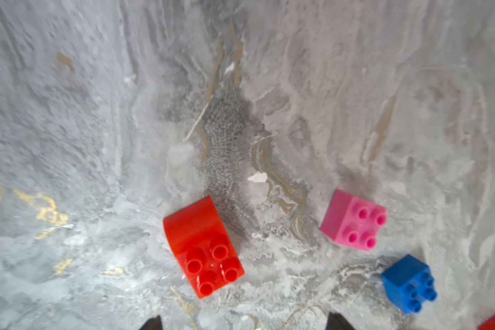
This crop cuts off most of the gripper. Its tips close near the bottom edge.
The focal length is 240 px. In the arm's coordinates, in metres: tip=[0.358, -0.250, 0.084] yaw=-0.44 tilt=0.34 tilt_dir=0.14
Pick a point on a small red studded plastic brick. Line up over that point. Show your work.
Small red studded plastic brick: pixel (197, 236)
Where the gripper would land: (223, 263)
Offset right in the picture ≈ -0.013 m
Offset up in the picture ≈ 0.016 m
Picture right, in the arm's axes = (cos(yaw), sin(yaw)) = (cos(-0.44), sin(-0.44)) = (0.905, -0.426)
Picture up, in the arm's axes = (-sin(yaw), cos(yaw)) = (0.426, 0.905)
Move = offset right · picture right + offset up · picture up = -0.013 · (0.905, -0.426) + 0.016 · (0.426, 0.905) = (-0.005, 0.020) m
New position = tip + move = (0.358, -0.250) + (-0.005, 0.020) = (0.353, -0.230) m
Length of the move = √((-0.005)² + 0.020²) = 0.021 m
Lined up already (within 0.02 m)? 0.021 ≥ 0.02, so no
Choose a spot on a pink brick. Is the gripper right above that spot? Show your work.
Pink brick: pixel (354, 220)
Where the gripper would land: (223, 263)
Offset right in the picture ≈ 0.087 m
Offset up in the picture ≈ 0.014 m
Picture right, in the arm's axes = (cos(yaw), sin(yaw)) = (cos(-0.44), sin(-0.44)) = (0.905, -0.426)
Picture up, in the arm's axes = (-sin(yaw), cos(yaw)) = (0.426, 0.905)
Move = offset right · picture right + offset up · picture up = 0.087 · (0.905, -0.426) + 0.014 · (0.426, 0.905) = (0.085, -0.024) m
New position = tip + move = (0.358, -0.250) + (0.085, -0.024) = (0.443, -0.274) m
Length of the move = √(0.085² + (-0.024)²) = 0.088 m
Lined up (within 0.02 m)? 0.088 ≥ 0.02, so no
